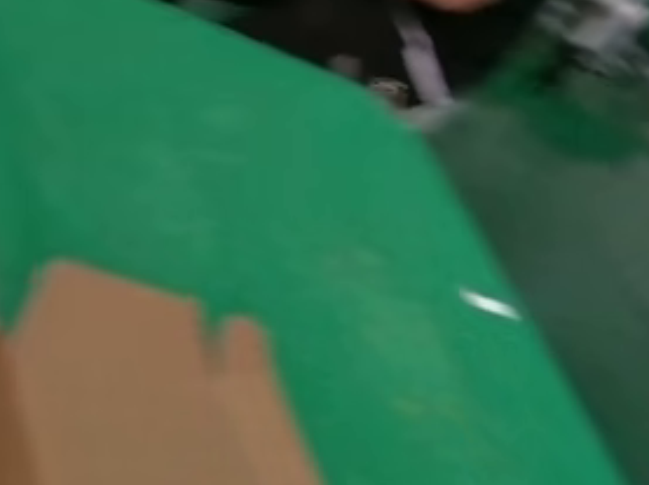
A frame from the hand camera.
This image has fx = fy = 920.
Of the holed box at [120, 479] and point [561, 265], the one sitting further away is point [561, 265].
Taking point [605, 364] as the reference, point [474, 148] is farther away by 0.4 metres.
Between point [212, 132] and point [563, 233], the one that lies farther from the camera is point [563, 233].
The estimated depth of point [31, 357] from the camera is 0.4 metres.
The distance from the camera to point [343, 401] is 0.7 metres.
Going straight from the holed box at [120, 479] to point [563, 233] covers 2.8 metres.
